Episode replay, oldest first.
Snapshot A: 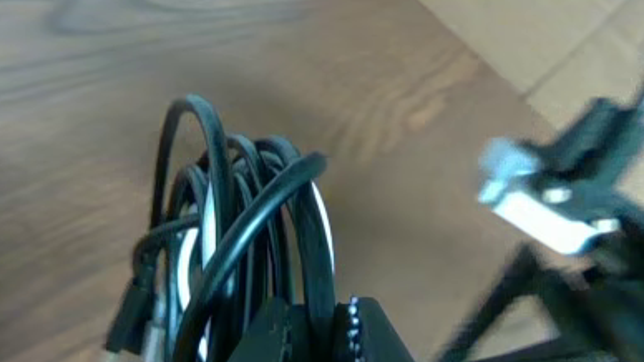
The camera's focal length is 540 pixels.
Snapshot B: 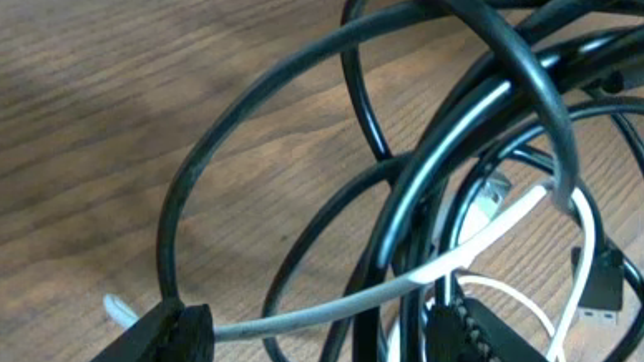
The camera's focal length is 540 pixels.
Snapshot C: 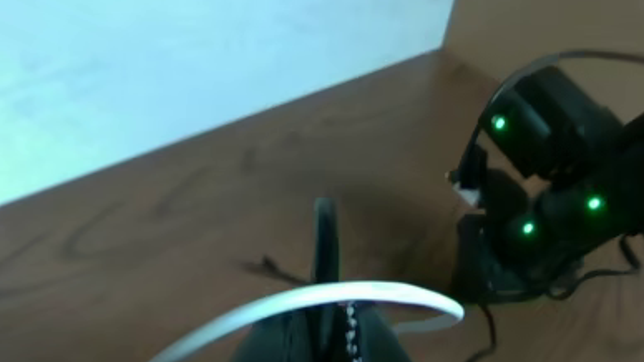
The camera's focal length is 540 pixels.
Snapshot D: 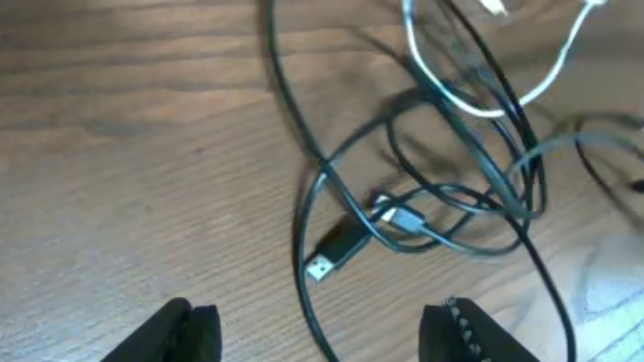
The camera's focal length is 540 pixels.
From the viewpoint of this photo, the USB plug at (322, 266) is 30 centimetres away.
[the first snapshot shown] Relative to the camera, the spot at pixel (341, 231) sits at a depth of 48 centimetres.
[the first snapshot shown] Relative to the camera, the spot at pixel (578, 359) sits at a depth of 25 centimetres.
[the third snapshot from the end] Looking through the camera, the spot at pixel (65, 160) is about 25 centimetres away.
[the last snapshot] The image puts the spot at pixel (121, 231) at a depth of 25 centimetres.
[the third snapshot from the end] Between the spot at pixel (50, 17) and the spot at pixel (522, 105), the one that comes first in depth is the spot at pixel (522, 105).
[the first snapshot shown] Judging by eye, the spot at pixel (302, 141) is 52 centimetres from the camera.
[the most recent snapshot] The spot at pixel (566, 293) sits 40 centimetres from the camera.
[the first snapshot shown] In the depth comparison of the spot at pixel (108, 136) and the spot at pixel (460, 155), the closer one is the spot at pixel (108, 136).
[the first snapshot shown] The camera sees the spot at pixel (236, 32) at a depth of 57 centimetres.
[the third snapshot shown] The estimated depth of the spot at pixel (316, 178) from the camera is 72 centimetres.
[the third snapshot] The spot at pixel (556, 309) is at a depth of 61 centimetres.
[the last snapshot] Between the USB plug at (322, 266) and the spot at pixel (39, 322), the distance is 14 centimetres.
